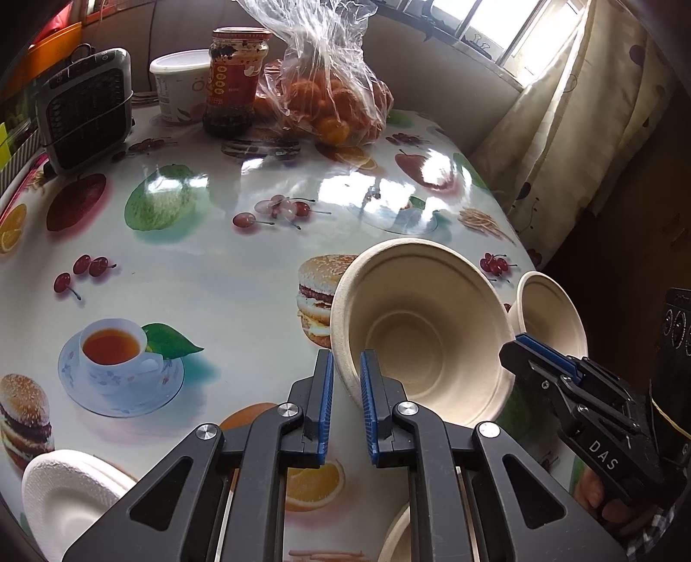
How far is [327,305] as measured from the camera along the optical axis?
191 mm

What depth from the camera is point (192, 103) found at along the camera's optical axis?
228 mm

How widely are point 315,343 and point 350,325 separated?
0.126ft

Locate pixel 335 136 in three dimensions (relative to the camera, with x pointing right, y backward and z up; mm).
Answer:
(-10, -283, 185)

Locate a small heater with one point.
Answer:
(87,108)

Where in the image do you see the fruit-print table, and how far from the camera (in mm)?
[216,268], 176 mm

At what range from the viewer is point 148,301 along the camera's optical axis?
0.15 meters

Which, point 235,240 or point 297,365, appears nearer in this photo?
point 297,365

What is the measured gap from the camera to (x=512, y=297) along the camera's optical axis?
0.26 metres

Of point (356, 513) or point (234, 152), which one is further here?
point (234, 152)

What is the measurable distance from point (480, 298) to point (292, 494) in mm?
181

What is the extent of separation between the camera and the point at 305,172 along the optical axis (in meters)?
0.26

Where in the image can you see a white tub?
[179,84]

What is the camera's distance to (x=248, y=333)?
0.534 ft

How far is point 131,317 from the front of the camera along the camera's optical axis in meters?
0.14

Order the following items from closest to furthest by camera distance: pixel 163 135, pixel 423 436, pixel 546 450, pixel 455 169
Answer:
pixel 423 436, pixel 546 450, pixel 163 135, pixel 455 169

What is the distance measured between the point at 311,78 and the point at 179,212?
222 millimetres

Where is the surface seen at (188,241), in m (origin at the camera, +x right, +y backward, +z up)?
(-0.120, -0.178, 0.038)

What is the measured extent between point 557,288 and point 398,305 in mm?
203

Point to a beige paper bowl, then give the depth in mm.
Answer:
[423,329], 191 mm

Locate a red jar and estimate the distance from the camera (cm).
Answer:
[236, 78], 19.3 cm

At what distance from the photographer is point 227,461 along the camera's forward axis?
6.2 centimetres
